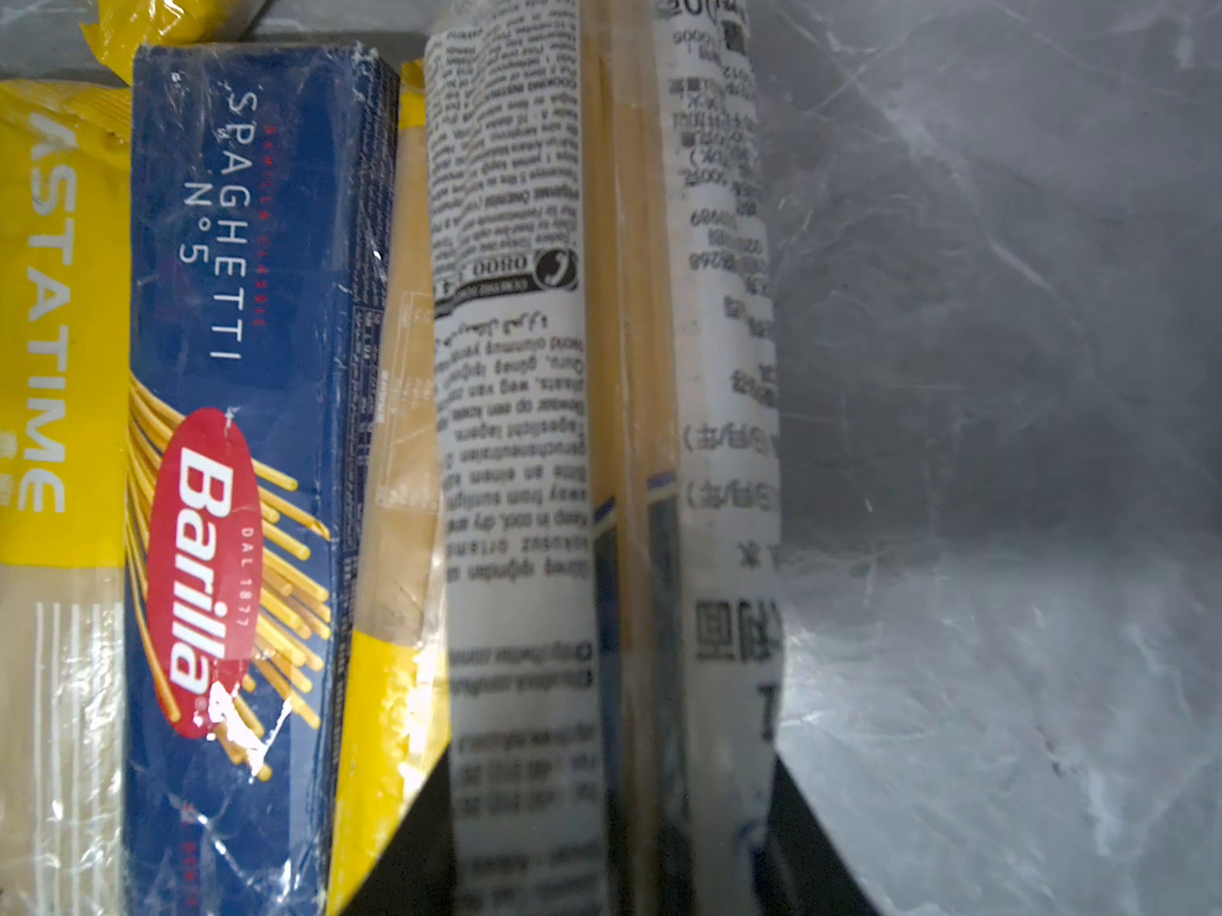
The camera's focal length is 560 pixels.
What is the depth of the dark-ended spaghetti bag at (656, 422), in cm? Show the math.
Physical span ~ 4.9 cm
Edges: (439, 430), (777, 419)
Apparent span = sqrt((777 - 439)**2 + (430 - 419)**2) = 338 px
Distance = focal length * physical span / apparent span = 560 * 4.9 / 338 = 8.1 cm
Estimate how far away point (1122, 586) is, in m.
0.159
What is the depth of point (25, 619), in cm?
17.0
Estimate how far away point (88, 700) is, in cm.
17.1
